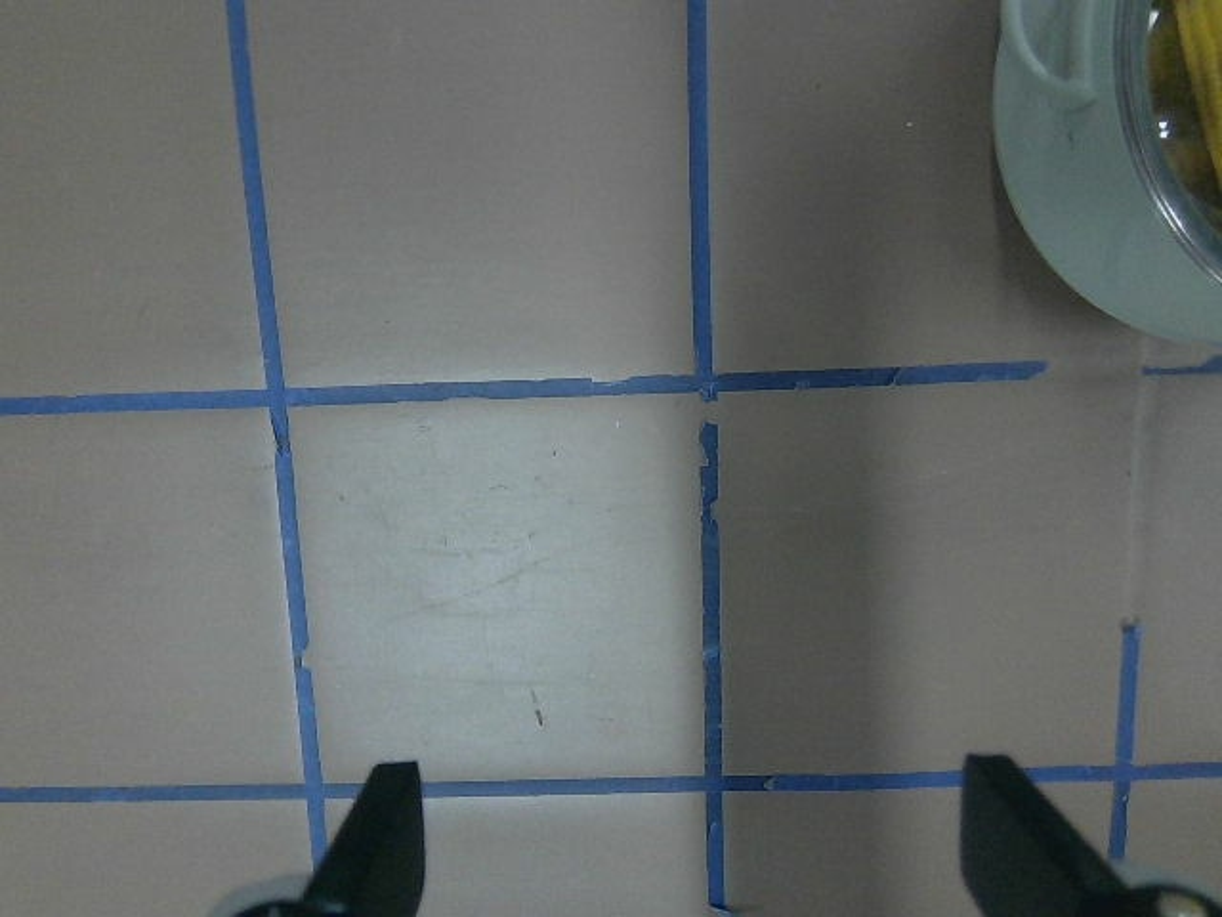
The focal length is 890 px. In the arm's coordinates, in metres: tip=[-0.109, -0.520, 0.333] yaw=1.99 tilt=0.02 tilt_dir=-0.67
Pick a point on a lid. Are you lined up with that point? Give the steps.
Lid: pixel (1169, 39)
Where the gripper would land: (653, 489)
Error right in the picture ≈ 0.231 m
Error up in the picture ≈ 0.211 m
Picture right, in the arm's axes = (cos(yaw), sin(yaw)) = (cos(1.99), sin(1.99)) = (-0.407, 0.913)
Picture up, in the arm's axes = (-sin(yaw), cos(yaw)) = (-0.913, -0.407)
Move = error right * picture right + error up * picture up = 0.231 * (-0.407, 0.913) + 0.211 * (-0.913, -0.407) = (-0.287, 0.125) m
Goal = tip + move = (-0.109, -0.520) + (-0.287, 0.125) = (-0.396, -0.395) m
Distance to move = sqrt((-0.287)^2 + 0.125^2) = 0.313 m
Lined up (within 0.02 m)? 0.313 >= 0.02, so no
